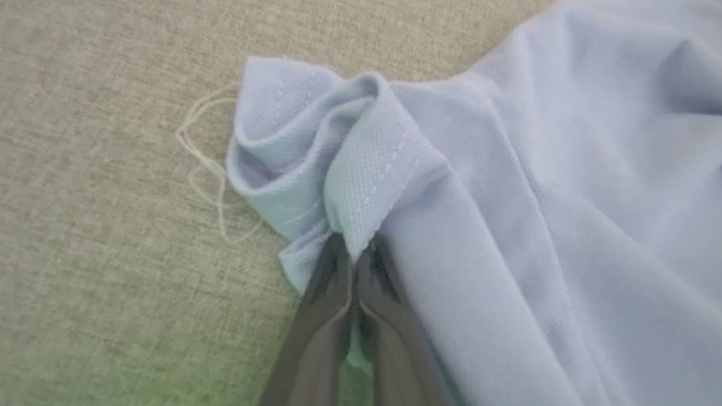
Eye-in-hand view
> Camera distance of pixel [181, 320], in millimeters?
The depth is 85 mm.
> Where along the depth axis is pixel [429, 227], counting from the camera, in millimeters?
99 mm from the camera.
> Say the depth of pixel [494, 78]. In millimeters, please.
Maybe 131 mm.
> depth check: pixel [62, 150] beyond pixel [554, 229]?
No.
> Tell me the distance between the camera and pixel [216, 255]. In millimeters, please.
That's 92 mm.
> Tell me how far into the scene pixel [389, 238] sits, measured from the camera. In millimeters, please.
About 98 mm from the camera.
